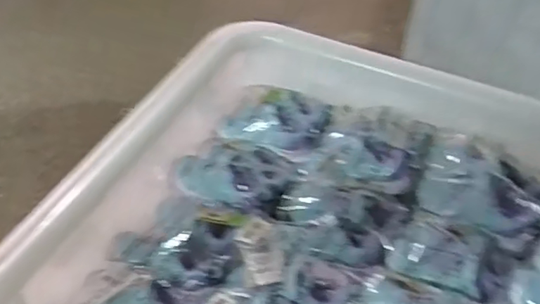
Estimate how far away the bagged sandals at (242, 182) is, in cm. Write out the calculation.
Opposite edges: (173, 166), (292, 181)
Real size ≈ 18.7 cm
Size in the image = √((292 − 173)² + (181 − 166)²) = 120 px
Focal length ≈ 560 px
Depth = focal length × real size / size in the image = 560 × 18.7 / 120 = 87.3 cm
